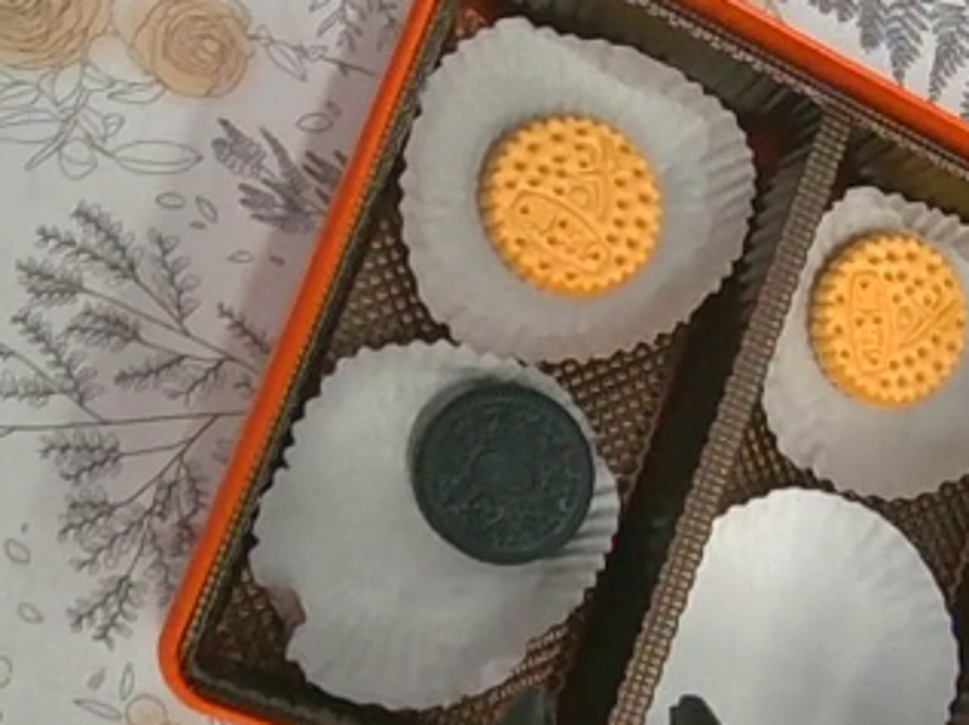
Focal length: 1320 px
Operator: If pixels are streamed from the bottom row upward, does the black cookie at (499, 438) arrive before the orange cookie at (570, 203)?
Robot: Yes.
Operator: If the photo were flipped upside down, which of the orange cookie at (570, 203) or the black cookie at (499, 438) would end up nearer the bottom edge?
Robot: The orange cookie.
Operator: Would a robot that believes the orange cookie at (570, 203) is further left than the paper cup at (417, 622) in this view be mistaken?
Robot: Yes.
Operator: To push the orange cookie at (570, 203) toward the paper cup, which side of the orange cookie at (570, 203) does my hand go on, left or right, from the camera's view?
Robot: Right.
